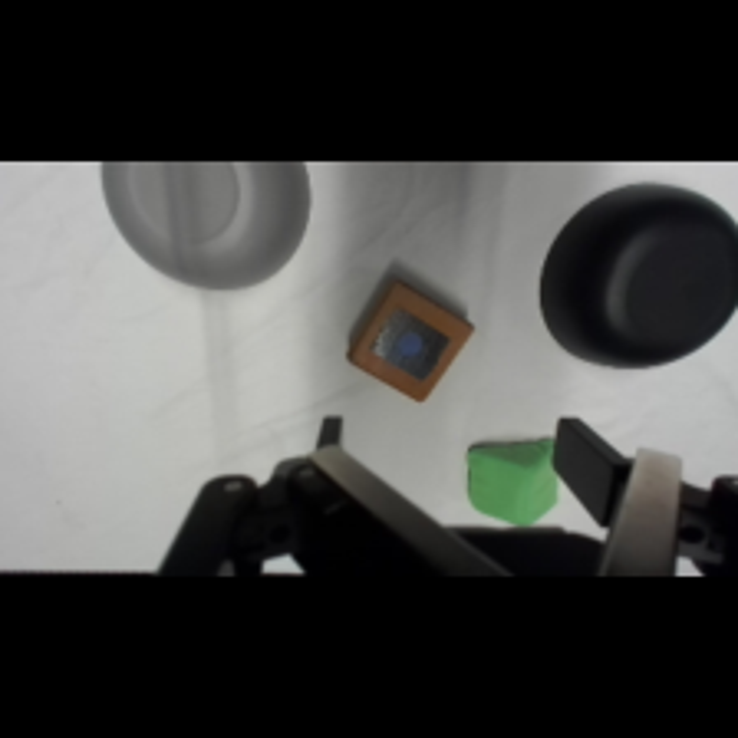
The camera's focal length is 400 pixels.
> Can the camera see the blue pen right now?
Nope.
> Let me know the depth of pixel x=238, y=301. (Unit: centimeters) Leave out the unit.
39.2
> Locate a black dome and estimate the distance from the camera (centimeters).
x=644, y=275, 33.9 cm
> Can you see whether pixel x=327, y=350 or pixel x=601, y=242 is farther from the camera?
pixel x=327, y=350
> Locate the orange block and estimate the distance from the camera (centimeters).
x=410, y=337, 37.0 cm
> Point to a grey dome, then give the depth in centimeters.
x=205, y=219, 35.4 cm
